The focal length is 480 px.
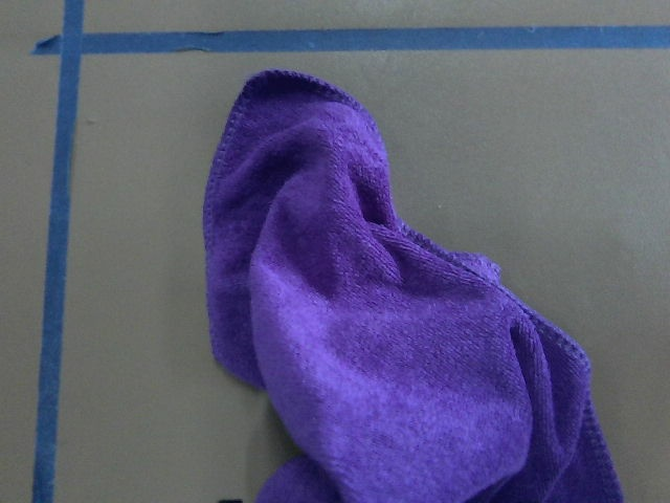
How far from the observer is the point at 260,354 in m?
0.152

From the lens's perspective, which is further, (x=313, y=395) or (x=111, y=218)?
(x=111, y=218)

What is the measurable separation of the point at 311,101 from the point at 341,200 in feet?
0.192

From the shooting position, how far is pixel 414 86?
0.213m

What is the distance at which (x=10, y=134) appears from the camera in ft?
0.733

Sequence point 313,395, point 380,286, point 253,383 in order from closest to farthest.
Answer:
point 313,395, point 380,286, point 253,383

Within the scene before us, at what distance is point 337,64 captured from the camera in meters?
0.216

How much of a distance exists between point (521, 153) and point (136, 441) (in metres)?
0.209

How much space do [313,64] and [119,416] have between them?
0.178m

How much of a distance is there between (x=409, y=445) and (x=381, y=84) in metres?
0.152

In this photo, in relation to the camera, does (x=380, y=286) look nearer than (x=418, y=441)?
No

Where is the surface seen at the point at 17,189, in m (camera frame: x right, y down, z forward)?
(-0.146, -0.028, 0.222)

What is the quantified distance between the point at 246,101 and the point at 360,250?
0.287 ft

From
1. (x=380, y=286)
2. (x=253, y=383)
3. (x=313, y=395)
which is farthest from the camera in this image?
(x=253, y=383)

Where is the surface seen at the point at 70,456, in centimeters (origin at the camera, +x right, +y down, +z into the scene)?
(-11.8, 9.1, 21.3)

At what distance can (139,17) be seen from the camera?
223 millimetres

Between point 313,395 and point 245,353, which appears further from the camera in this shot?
point 245,353

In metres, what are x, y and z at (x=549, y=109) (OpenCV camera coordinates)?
(0.092, -0.060, 0.208)

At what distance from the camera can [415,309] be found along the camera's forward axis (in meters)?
0.177

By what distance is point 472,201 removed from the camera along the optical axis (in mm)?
208

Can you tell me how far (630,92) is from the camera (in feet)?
0.677

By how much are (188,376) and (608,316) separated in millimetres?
181

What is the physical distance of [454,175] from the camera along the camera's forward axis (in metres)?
0.209
